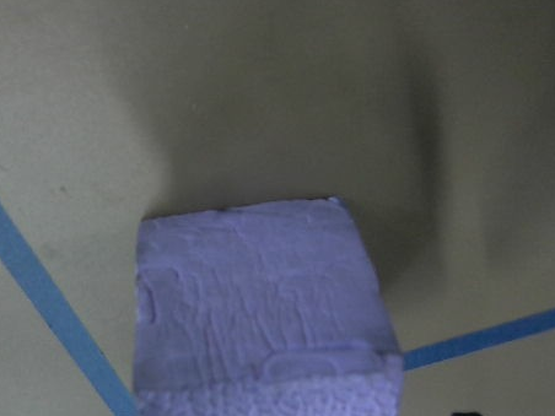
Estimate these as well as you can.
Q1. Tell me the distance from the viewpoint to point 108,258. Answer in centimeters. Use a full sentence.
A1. The distance between the lens and point 108,258 is 16.9 cm.

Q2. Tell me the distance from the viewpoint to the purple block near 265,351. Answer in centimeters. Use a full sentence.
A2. The distance between the lens and the purple block near 265,351 is 11.9 cm.

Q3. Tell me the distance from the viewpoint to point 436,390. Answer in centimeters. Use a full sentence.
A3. The distance between the lens and point 436,390 is 22.0 cm.

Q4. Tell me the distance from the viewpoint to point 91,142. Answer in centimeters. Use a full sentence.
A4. The distance between the lens and point 91,142 is 14.9 cm.

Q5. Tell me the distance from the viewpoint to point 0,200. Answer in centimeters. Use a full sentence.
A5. The distance between the lens and point 0,200 is 15.5 cm.

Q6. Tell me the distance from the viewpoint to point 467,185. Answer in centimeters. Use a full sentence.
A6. The distance between the lens and point 467,185 is 17.2 cm.

